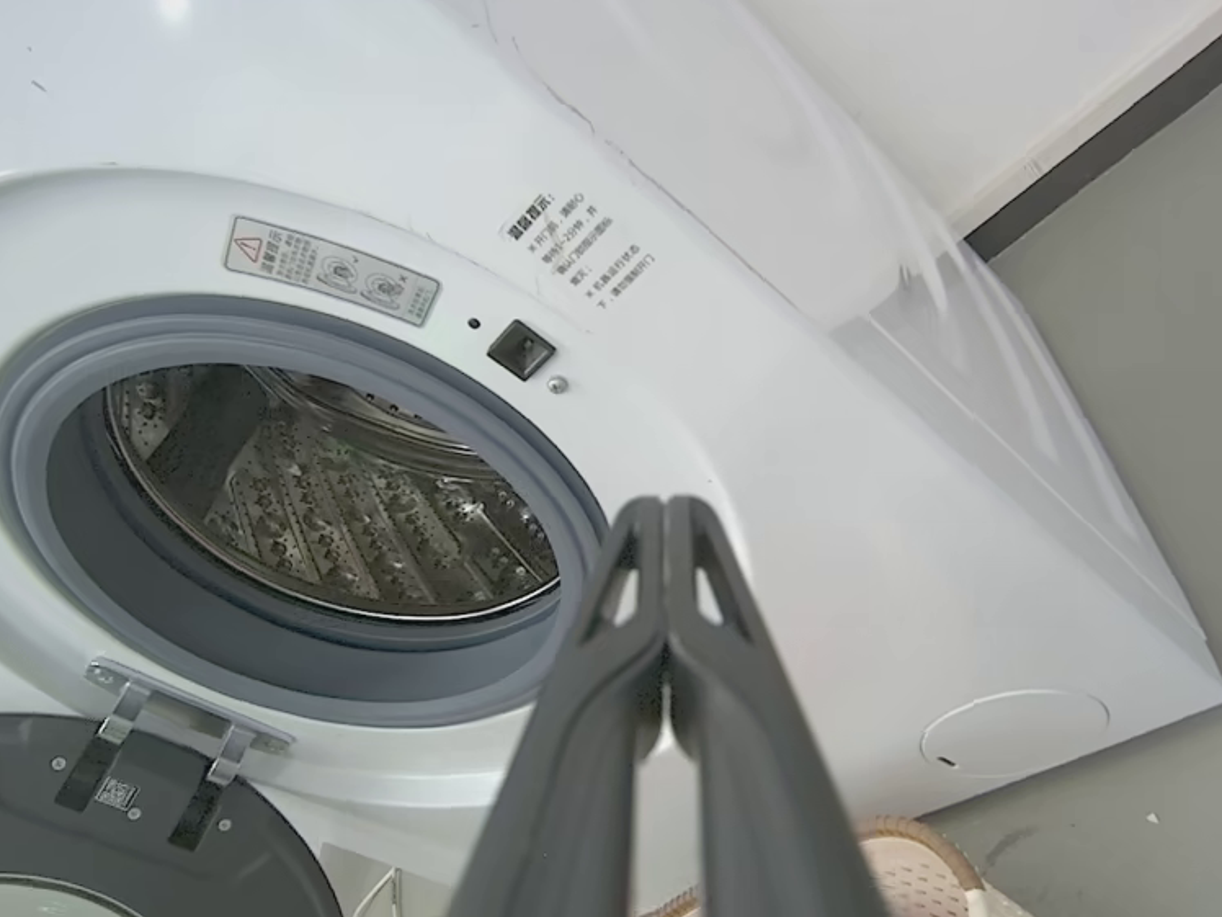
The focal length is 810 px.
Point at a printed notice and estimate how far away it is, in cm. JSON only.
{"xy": [562, 228], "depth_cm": 28.8}
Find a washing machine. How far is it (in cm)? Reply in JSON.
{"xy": [242, 244], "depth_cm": 31.8}
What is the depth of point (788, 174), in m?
0.427
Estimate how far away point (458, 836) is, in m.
0.645
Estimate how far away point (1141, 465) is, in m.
0.642
